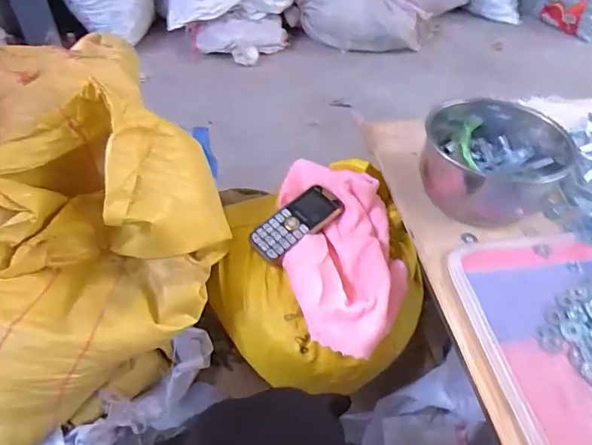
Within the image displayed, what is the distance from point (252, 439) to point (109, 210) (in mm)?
266

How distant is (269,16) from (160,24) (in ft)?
1.460

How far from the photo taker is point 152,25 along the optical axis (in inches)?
70.49

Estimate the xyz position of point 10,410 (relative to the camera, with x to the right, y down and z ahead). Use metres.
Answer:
(-0.315, 0.207, 0.488)

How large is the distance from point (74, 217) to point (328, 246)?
0.315m

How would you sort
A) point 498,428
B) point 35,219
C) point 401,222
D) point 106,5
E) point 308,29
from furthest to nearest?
point 308,29
point 106,5
point 401,222
point 35,219
point 498,428

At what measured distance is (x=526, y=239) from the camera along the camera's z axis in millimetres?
517

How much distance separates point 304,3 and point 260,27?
0.670 feet

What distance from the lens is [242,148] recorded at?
5.410 ft

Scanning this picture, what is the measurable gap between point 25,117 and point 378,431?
24.23 inches

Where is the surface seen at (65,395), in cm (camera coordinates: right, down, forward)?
(-26.0, 19.5, 50.1)

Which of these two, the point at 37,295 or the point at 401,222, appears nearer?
the point at 37,295

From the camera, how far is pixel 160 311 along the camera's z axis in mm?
514

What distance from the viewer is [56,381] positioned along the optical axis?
1.578ft

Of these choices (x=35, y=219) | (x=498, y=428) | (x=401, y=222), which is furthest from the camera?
(x=401, y=222)

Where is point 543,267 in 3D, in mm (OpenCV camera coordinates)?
(272, 49, 488)

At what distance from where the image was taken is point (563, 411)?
383 millimetres

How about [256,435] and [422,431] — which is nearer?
[256,435]

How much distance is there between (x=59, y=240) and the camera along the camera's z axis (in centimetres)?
52.6

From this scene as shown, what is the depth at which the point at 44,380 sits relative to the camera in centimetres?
47.5

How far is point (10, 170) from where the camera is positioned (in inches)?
18.76

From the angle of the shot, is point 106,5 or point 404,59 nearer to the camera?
point 106,5

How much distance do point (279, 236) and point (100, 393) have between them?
0.301 metres
